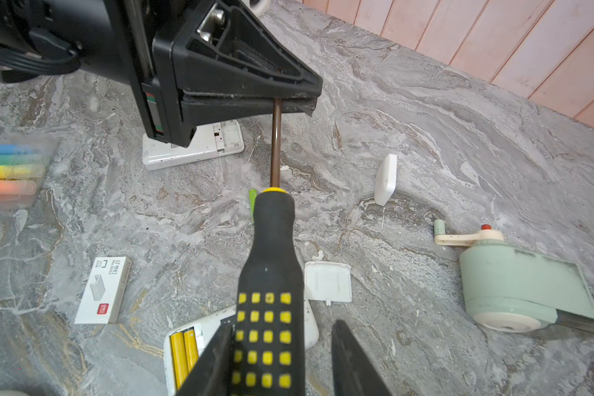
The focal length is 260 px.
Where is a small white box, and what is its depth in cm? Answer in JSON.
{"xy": [99, 305], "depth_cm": 23.6}
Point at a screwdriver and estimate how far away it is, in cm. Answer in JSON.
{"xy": [267, 355], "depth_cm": 8.1}
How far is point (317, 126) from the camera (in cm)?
38.5
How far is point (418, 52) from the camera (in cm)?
51.1
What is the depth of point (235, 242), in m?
0.29
